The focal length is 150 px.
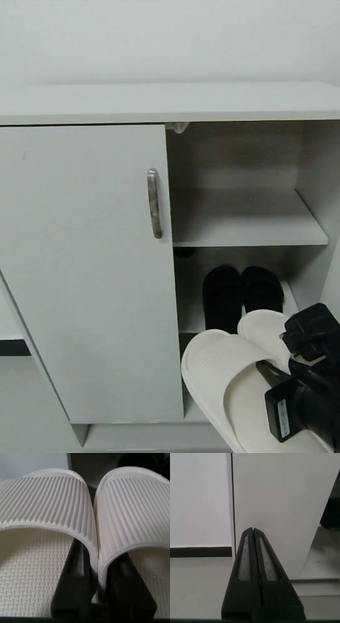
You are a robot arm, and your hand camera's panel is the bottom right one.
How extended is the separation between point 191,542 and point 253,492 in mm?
519

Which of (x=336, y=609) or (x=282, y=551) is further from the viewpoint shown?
(x=336, y=609)

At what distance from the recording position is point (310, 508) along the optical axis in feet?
1.34

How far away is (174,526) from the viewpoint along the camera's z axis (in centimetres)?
68.7

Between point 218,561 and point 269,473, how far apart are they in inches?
22.43

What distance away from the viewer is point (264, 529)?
0.43 m

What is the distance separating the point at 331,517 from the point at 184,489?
54.9 cm

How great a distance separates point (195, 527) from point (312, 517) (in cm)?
51.3

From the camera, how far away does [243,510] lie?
1.254 feet

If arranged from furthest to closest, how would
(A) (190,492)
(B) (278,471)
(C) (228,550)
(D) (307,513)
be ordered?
(C) (228,550), (A) (190,492), (D) (307,513), (B) (278,471)

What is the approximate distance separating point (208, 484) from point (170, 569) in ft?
1.54

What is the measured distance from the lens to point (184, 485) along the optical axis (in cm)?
58.2

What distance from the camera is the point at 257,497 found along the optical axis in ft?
1.20

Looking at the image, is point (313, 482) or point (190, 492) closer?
point (313, 482)

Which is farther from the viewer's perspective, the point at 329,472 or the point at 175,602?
the point at 175,602

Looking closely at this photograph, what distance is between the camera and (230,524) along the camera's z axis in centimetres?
39.8

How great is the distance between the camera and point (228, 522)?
0.70 metres

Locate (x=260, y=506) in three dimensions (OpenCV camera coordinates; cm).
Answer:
(1.2, -7.8, 38.2)

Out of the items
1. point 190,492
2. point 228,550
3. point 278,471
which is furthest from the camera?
point 228,550

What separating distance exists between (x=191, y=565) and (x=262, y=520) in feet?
1.73

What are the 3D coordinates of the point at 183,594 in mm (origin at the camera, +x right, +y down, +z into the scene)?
(-316, 253, 656)

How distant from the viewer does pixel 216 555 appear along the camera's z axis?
0.80 metres

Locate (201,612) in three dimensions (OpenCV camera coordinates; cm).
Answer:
(-21.7, 30.3, 60.7)
